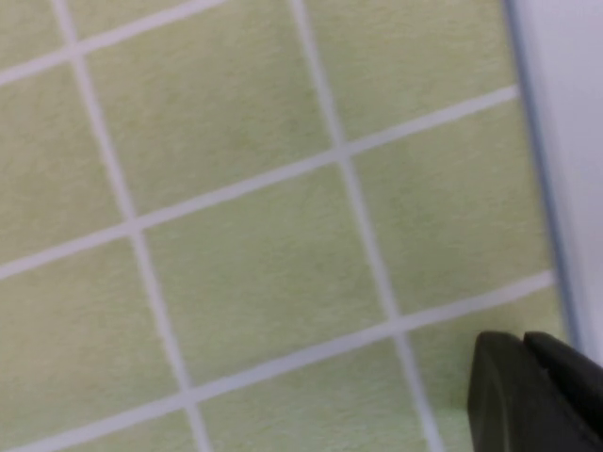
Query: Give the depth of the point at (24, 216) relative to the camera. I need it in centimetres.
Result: 14.8 cm.
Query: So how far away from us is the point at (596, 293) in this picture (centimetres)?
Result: 13.9 cm.
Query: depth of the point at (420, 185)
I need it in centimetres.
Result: 14.2 cm.
